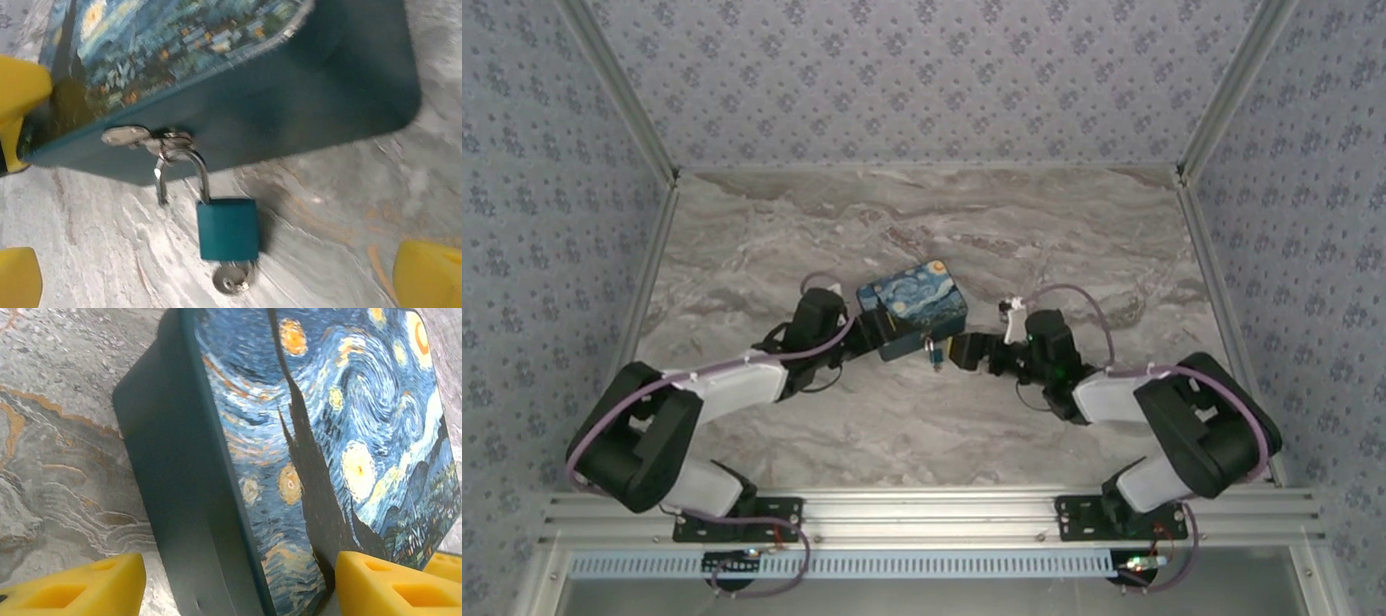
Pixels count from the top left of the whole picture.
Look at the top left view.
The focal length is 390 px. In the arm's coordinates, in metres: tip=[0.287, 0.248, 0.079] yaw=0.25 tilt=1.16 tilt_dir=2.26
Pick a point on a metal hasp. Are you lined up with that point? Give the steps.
Metal hasp: pixel (132, 138)
Where the gripper would land, going straight down: (345, 285)
Offset right in the picture ~ -0.040 m
Offset up in the picture ~ 0.048 m
Picture right, in the arm's axes = (cos(yaw), sin(yaw)) = (cos(0.25), sin(0.25)) = (0.969, 0.247)
Picture up, in the arm's axes = (-sin(yaw), cos(yaw)) = (-0.247, 0.969)
Move = offset right * picture right + offset up * picture up = -0.040 * (0.969, 0.247) + 0.048 * (-0.247, 0.969) = (-0.051, 0.037) m
Goal = tip + move = (0.287, 0.248) + (-0.051, 0.037) = (0.236, 0.285) m
Distance to move = sqrt((-0.051)**2 + 0.037**2) = 0.063 m
Lined up (within 0.02 m)? 0.063 >= 0.02, so no
